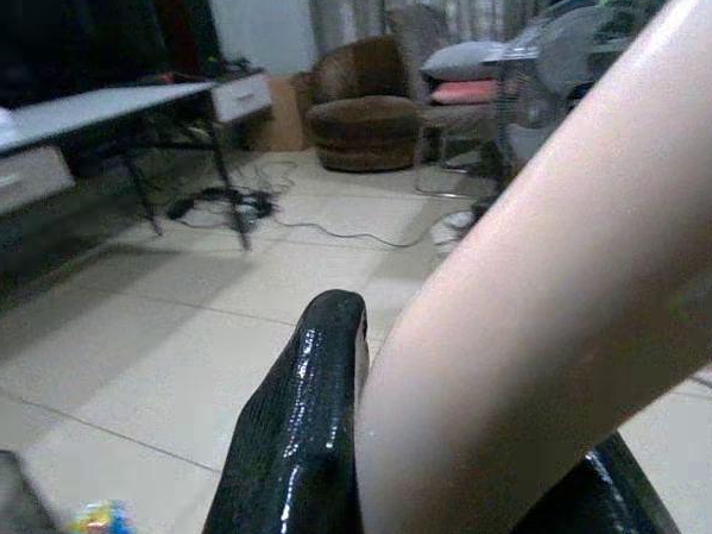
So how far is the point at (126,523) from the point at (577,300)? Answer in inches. 43.1
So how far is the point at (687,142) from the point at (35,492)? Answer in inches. 40.7
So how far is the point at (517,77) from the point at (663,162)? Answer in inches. 44.9
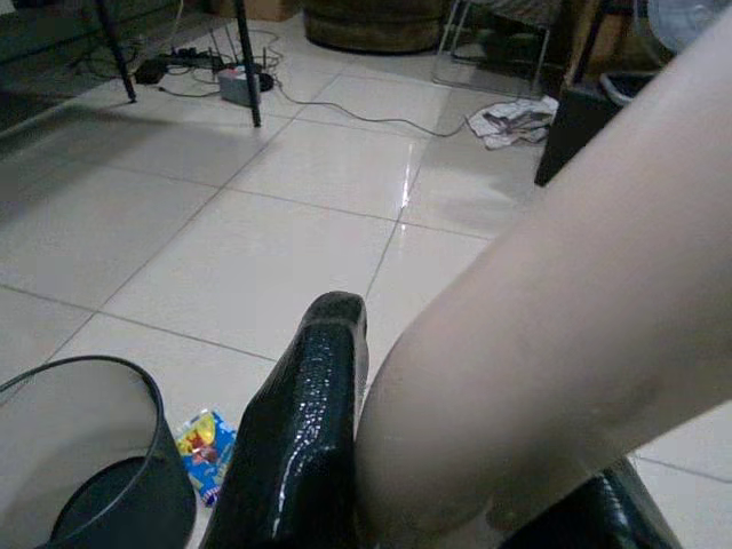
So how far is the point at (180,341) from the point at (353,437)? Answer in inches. 35.3
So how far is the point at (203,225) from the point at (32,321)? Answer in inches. 15.8
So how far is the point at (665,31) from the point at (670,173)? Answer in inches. 46.9
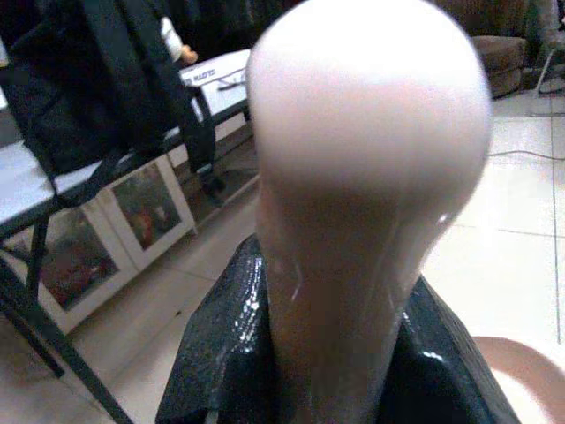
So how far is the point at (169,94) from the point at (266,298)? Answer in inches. 22.0
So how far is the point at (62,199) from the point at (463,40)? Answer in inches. 22.8
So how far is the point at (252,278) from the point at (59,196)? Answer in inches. 21.9
